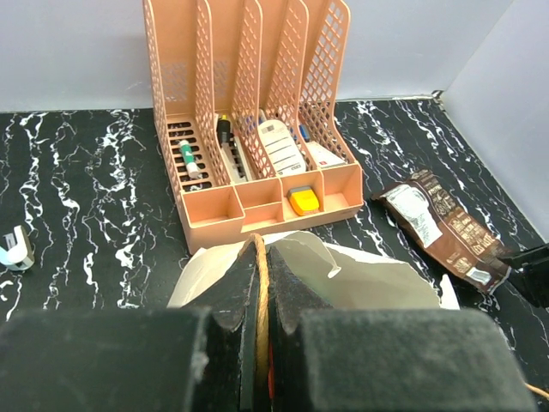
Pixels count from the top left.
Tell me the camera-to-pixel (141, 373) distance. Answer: 2.9 centimetres
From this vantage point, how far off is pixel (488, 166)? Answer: 83.3 centimetres
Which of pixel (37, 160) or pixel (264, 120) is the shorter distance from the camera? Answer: pixel (37, 160)
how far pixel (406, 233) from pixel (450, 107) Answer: 53.3 centimetres
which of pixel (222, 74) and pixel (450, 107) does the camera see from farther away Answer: pixel (450, 107)
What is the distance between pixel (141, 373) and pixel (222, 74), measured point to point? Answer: 68.6 centimetres
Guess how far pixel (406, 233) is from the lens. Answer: 65.9 centimetres
